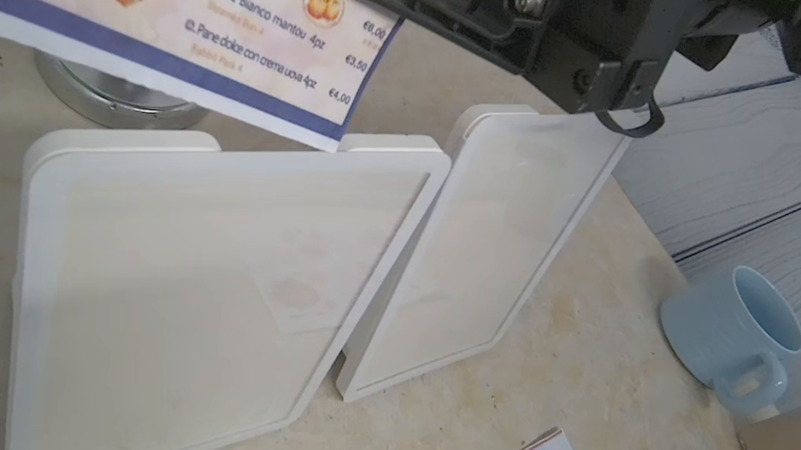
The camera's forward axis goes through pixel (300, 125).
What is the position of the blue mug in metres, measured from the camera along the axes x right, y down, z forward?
0.394, 0.153, 0.549
